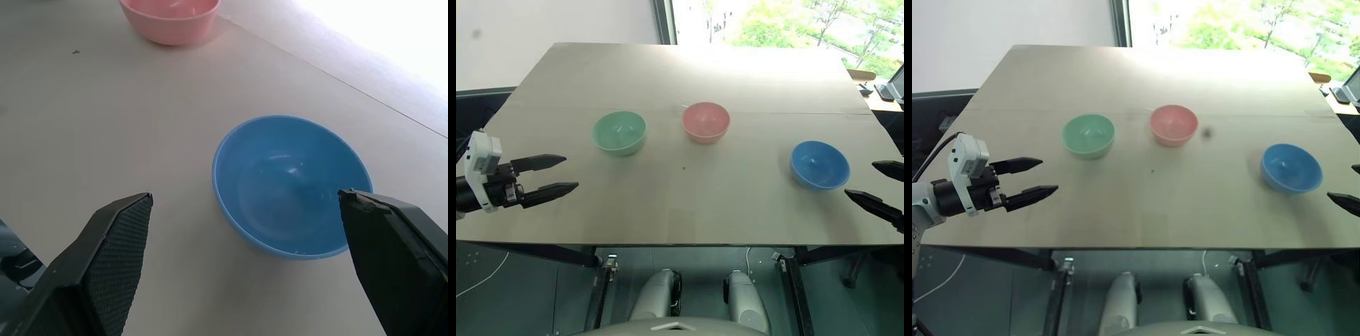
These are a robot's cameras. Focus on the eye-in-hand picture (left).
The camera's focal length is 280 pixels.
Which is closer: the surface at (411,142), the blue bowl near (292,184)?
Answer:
the blue bowl near (292,184)
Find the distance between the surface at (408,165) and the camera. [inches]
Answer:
about 11.7 in
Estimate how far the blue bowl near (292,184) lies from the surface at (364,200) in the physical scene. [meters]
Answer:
about 0.171 m
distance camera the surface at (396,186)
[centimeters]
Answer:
about 27.8 cm
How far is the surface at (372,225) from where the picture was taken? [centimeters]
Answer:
about 7.8 cm
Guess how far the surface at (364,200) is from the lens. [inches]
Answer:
about 3.3 in
